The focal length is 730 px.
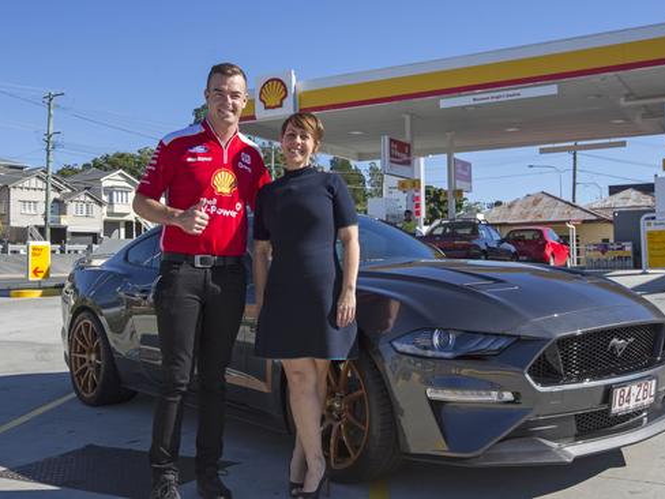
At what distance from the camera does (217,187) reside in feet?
11.0

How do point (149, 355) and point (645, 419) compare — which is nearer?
point (645, 419)

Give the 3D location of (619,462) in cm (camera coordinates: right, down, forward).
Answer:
(149, 111, 379)

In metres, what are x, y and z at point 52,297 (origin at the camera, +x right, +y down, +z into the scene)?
(-6.61, 1.14, 17.28)

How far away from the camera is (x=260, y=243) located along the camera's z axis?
11.0ft

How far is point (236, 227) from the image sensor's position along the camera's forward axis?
3408 millimetres

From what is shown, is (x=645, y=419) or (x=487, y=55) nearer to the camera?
(x=645, y=419)

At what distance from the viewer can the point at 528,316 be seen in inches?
125

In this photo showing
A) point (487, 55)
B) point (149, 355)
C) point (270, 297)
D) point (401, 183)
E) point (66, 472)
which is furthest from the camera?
point (401, 183)

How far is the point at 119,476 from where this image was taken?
150 inches

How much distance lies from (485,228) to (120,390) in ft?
49.9

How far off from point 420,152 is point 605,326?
3224 centimetres

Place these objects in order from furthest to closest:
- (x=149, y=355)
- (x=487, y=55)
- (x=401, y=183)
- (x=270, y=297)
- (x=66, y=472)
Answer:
(x=401, y=183), (x=487, y=55), (x=149, y=355), (x=66, y=472), (x=270, y=297)

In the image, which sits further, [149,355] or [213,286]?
[149,355]

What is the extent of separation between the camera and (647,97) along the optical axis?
21563 millimetres

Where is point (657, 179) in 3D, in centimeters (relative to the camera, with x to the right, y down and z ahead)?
(810, -175, 1825)

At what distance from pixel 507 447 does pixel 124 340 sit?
284 cm

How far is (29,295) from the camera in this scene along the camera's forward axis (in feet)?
57.6

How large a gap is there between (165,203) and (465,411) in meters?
1.61

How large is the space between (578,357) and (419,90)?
18243 mm

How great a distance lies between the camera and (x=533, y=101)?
2155 centimetres

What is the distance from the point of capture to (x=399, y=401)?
3.20m

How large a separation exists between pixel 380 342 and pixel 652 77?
59.2 ft
